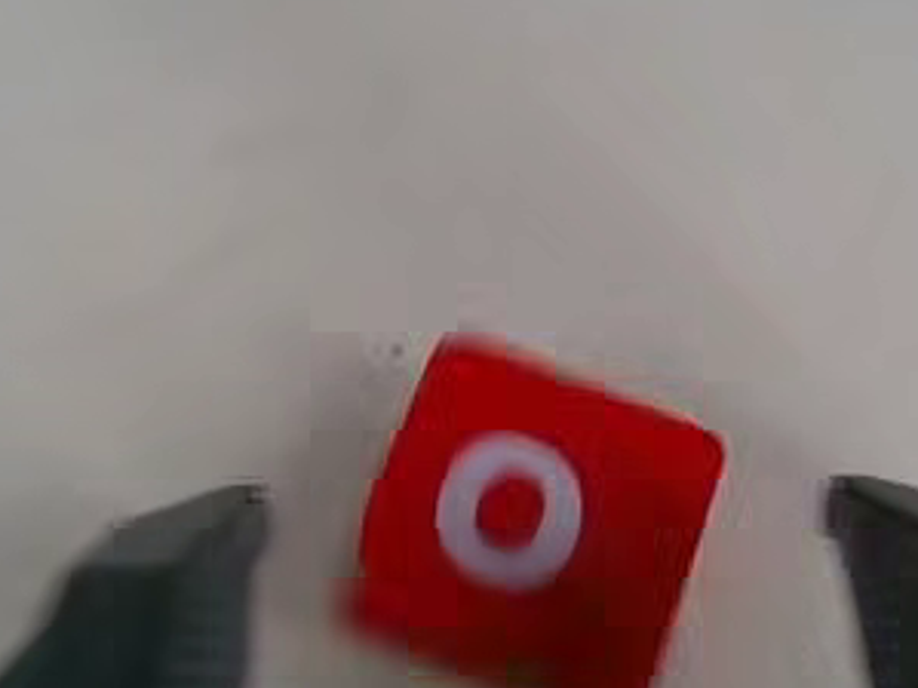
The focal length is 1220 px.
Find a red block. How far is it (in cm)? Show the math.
Position in the image: (538, 508)
Endpoints: (382, 473), (679, 591)
Apparent size = √((679 − 382)² + (591 − 473)²) = 320 px
Real size ≈ 3.1 cm
Depth = focal length × real size / apparent size = 1220 × 3.1 / 320 = 11.8 cm
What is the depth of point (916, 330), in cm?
14.6
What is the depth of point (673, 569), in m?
0.117
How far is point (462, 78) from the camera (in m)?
0.170
